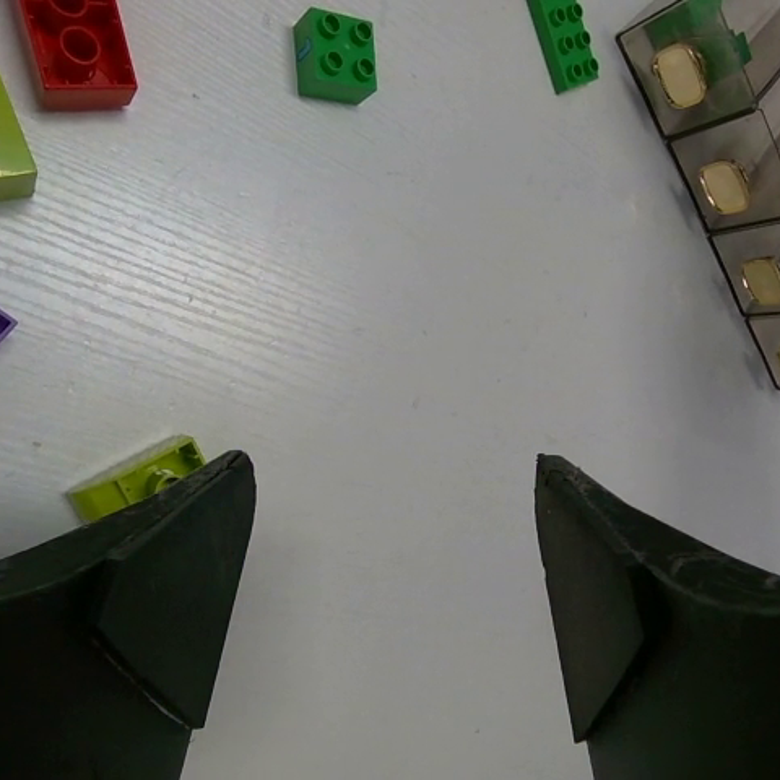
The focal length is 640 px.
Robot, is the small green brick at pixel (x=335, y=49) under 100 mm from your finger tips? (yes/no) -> No
